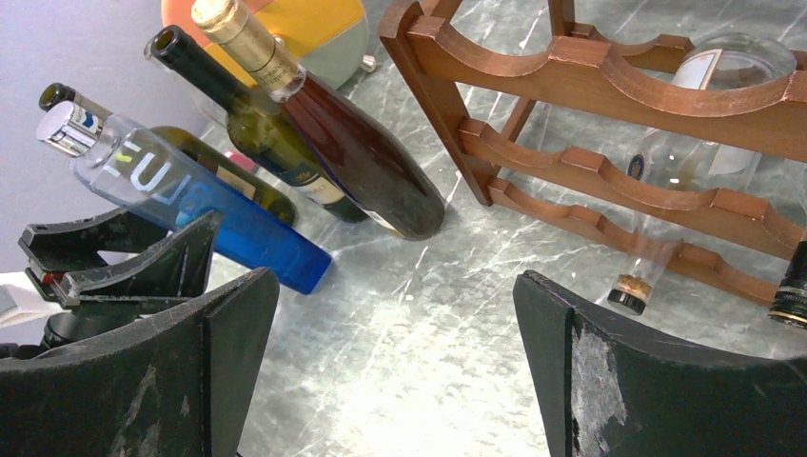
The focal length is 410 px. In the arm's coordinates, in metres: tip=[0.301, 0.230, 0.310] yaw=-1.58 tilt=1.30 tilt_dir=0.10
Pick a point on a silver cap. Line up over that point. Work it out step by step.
Silver cap: at (71, 126)
Spot straight below the gripper: (520, 359)
Error right in the picture ≈ -0.236 m
Error up in the picture ≈ 0.129 m
Picture right, in the arm's axes = (cos(yaw), sin(yaw)) = (cos(-1.58), sin(-1.58)) = (-0.009, -1.000)
Picture up, in the arm's axes = (-sin(yaw), cos(yaw)) = (1.000, -0.009)
Move = error right × picture right + error up × picture up = -0.236 × (-0.009, -1.000) + 0.129 × (1.000, -0.009) = (0.131, 0.235) m
Goal = tip + move = (0.301, 0.230) + (0.131, 0.235) = (0.432, 0.465) m
Distance to move = √(0.131² + 0.235²) = 0.269 m
Already lined up (within 0.02 m)? 0.269 ≥ 0.02, so no
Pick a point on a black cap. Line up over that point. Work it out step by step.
Black cap: at (623, 300)
Spot straight below the gripper: (520, 359)
Error right in the picture ≈ 0.096 m
Error up in the picture ≈ 0.037 m
Picture right, in the arm's axes = (cos(yaw), sin(yaw)) = (cos(-1.58), sin(-1.58)) = (-0.009, -1.000)
Picture up, in the arm's axes = (-sin(yaw), cos(yaw)) = (1.000, -0.009)
Move = error right × picture right + error up × picture up = 0.096 × (-0.009, -1.000) + 0.037 × (1.000, -0.009) = (0.036, -0.096) m
Goal = tip + move = (0.301, 0.230) + (0.036, -0.096) = (0.337, 0.134) m
Distance to move = √(0.036² + (-0.096)²) = 0.103 m
Already lined up (within 0.02 m)? 0.103 ≥ 0.02, so no
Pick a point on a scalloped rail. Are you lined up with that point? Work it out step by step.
Scalloped rail: at (698, 264)
Spot straight below the gripper: (520, 359)
Error right in the picture ≈ 0.159 m
Error up in the picture ≈ 0.065 m
Picture right, in the arm's axes = (cos(yaw), sin(yaw)) = (cos(-1.58), sin(-1.58)) = (-0.009, -1.000)
Picture up, in the arm's axes = (-sin(yaw), cos(yaw)) = (1.000, -0.009)
Move = error right × picture right + error up × picture up = 0.159 × (-0.009, -1.000) + 0.065 × (1.000, -0.009) = (0.064, -0.160) m
Goal = tip + move = (0.301, 0.230) + (0.064, -0.160) = (0.365, 0.070) m
Distance to move = √(0.064² + (-0.160)²) = 0.172 m
Lined up (within 0.02 m)? 0.172 ≥ 0.02, so no
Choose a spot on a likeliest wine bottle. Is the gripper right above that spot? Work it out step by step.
Likeliest wine bottle: at (365, 159)
Spot straight below the gripper: (520, 359)
Error right in the picture ≈ -0.087 m
Error up in the picture ≈ 0.149 m
Picture right, in the arm's axes = (cos(yaw), sin(yaw)) = (cos(-1.58), sin(-1.58)) = (-0.009, -1.000)
Picture up, in the arm's axes = (-sin(yaw), cos(yaw)) = (1.000, -0.009)
Move = error right × picture right + error up × picture up = -0.087 × (-0.009, -1.000) + 0.149 × (1.000, -0.009) = (0.150, 0.086) m
Goal = tip + move = (0.301, 0.230) + (0.150, 0.086) = (0.451, 0.316) m
Distance to move = √(0.150² + 0.086²) = 0.173 m
Lined up (within 0.02 m)? 0.173 ≥ 0.02, so no
